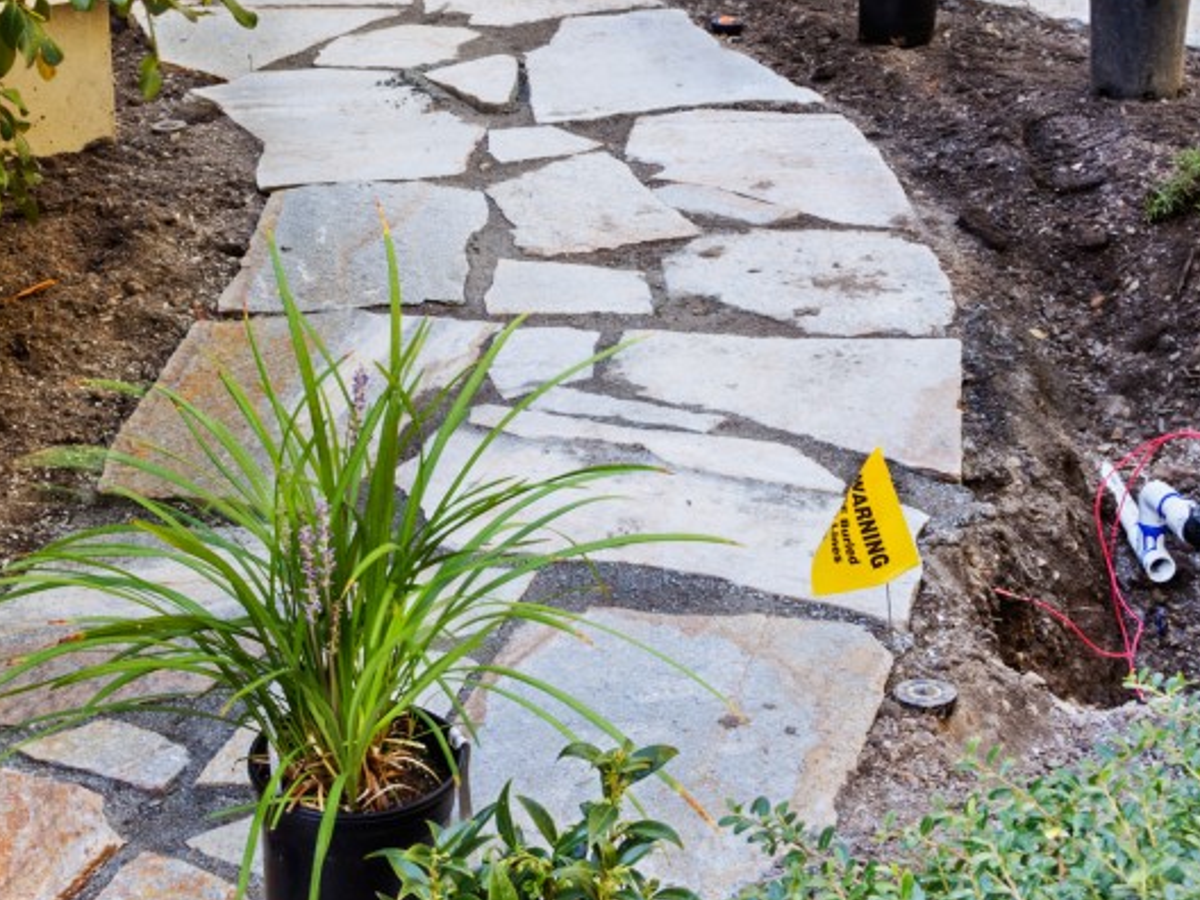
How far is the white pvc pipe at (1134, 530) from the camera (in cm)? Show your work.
Endpoints: (1109, 463), (1168, 583)
True size: about 19.1 cm
Size in the image = sqrt((1168 - 1109)^2 + (583 - 463)^2) = 134 px
Focal length: about 2260 px
Depth = focal length * true size / size in the image = 2260 * 19.1 / 134 = 322.1 cm
